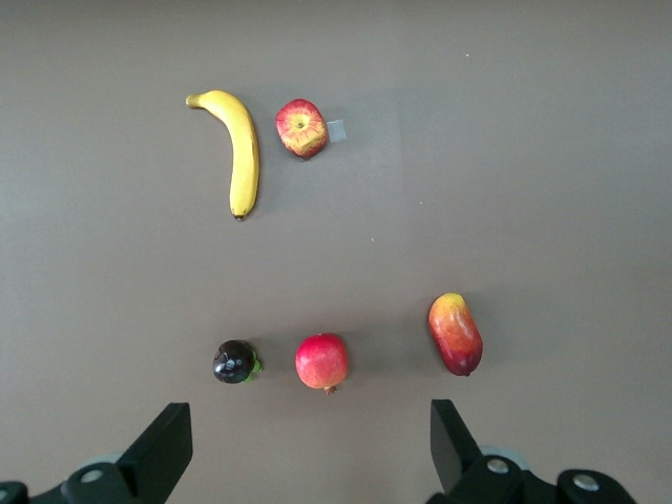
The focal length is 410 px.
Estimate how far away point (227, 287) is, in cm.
62.3
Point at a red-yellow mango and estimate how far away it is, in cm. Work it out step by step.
Pixel: (454, 333)
Edges: (439, 297), (472, 371)
Apparent size = sqrt((472 - 439)**2 + (371 - 297)**2) = 81 px
True size ~ 11.4 cm
Distance from the camera = focal length * true size / apparent size = 410 * 11.4 / 81 = 57.7 cm
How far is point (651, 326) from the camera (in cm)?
61.2
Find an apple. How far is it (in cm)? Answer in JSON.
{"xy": [302, 128], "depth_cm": 53.5}
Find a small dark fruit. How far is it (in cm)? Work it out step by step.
Pixel: (235, 362)
Edges: (213, 367), (257, 356)
Apparent size = sqrt((257 - 213)**2 + (367 - 356)**2) = 45 px
True size ~ 6.4 cm
Distance from the camera = focal length * true size / apparent size = 410 * 6.4 / 45 = 58.3 cm
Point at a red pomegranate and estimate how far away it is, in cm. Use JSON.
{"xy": [322, 362], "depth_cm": 56.4}
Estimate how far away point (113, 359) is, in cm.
64.0
